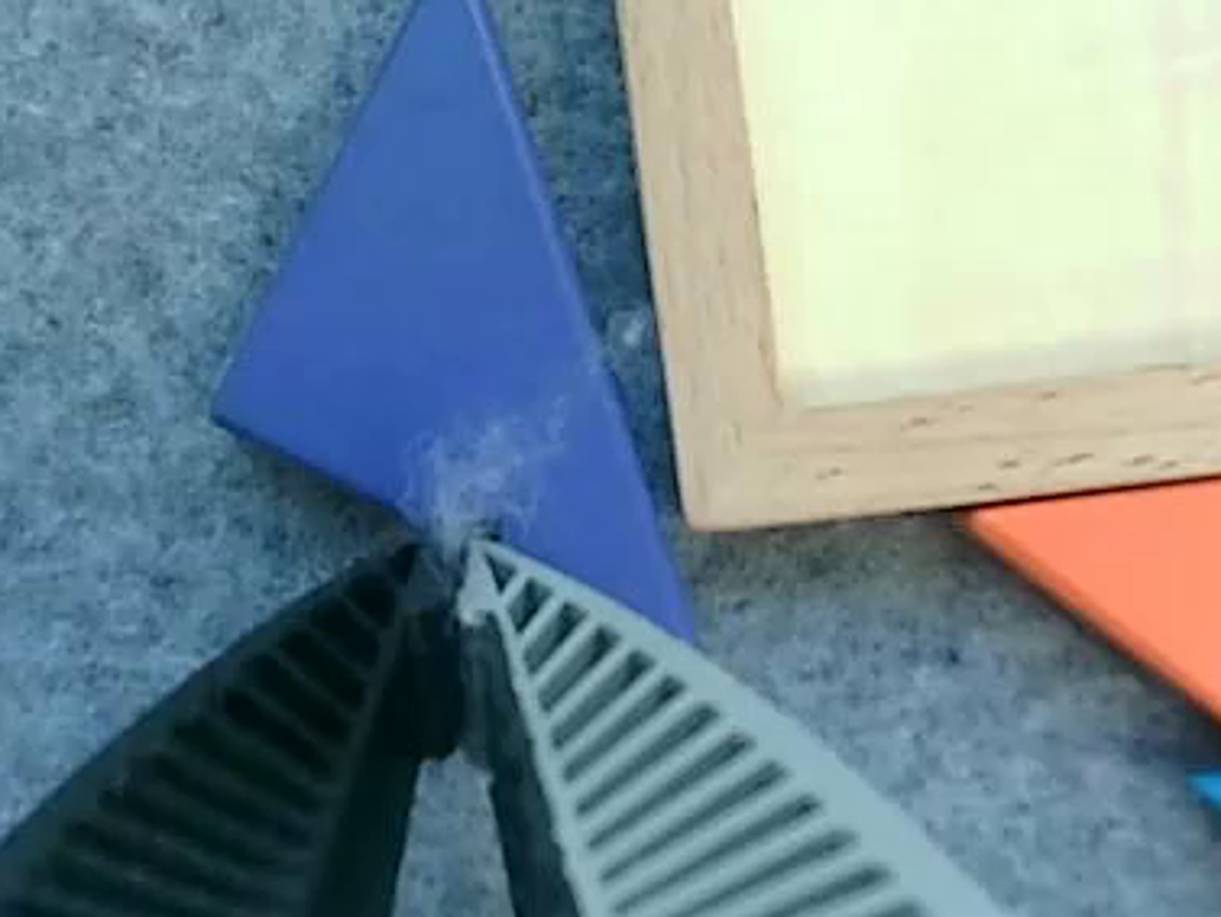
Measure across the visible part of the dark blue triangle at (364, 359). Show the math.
True size ≈ 3.2 cm
Endpoints: (214, 411), (579, 287)
Size in pixels = √((579 − 214)² + (411 − 287)²) = 385 px
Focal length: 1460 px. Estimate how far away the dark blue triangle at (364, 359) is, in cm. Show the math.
Depth = focal length × true size / size in pixels = 1460 × 3.2 / 385 = 12.1 cm
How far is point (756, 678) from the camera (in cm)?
12.7
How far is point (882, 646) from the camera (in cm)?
12.6
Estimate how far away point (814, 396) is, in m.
0.12
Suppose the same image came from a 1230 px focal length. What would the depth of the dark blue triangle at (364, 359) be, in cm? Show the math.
Depth = focal length × true size / size in pixels = 1230 × 3.2 / 385 = 10.2 cm
